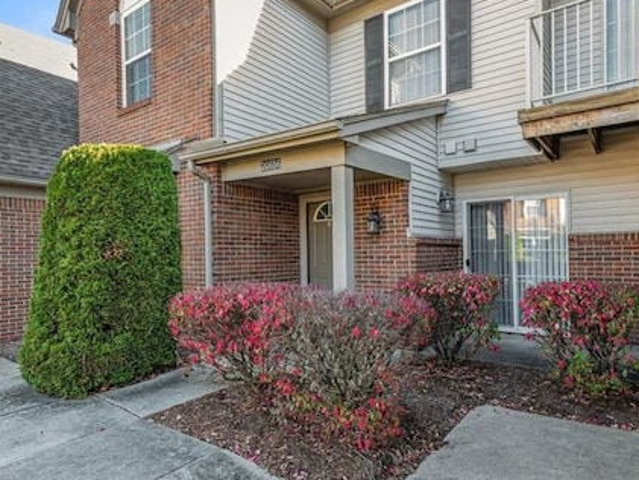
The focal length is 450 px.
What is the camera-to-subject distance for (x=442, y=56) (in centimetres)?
780

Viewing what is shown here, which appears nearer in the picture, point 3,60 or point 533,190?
point 533,190

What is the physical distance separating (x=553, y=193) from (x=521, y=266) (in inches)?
52.2

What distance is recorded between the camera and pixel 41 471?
342cm

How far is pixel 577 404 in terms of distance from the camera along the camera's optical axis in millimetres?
4354

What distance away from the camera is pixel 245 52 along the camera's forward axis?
303 inches

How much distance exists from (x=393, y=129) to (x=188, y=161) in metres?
3.13

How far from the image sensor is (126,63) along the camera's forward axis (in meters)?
8.88

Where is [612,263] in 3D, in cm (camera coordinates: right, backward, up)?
(453, -678, -37)

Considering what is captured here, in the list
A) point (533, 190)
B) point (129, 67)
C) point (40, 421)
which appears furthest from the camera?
point (129, 67)

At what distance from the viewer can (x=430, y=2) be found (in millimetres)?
7892

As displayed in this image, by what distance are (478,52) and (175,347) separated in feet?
21.6

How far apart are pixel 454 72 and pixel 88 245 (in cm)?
625

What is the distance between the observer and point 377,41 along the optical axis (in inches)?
337

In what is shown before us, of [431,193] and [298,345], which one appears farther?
[431,193]

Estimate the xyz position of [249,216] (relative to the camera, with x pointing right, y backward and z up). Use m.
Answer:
(-1.14, -7.50, 0.39)

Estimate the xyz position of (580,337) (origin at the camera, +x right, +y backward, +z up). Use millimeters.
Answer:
(2674, -4503, -1002)

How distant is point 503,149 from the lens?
719 centimetres

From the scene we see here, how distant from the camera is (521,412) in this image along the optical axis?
426 cm

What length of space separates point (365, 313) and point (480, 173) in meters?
5.39

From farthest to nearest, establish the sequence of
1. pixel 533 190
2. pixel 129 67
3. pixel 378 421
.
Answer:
pixel 129 67 > pixel 533 190 > pixel 378 421

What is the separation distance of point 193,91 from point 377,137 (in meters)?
3.23

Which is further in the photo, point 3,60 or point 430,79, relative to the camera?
point 3,60
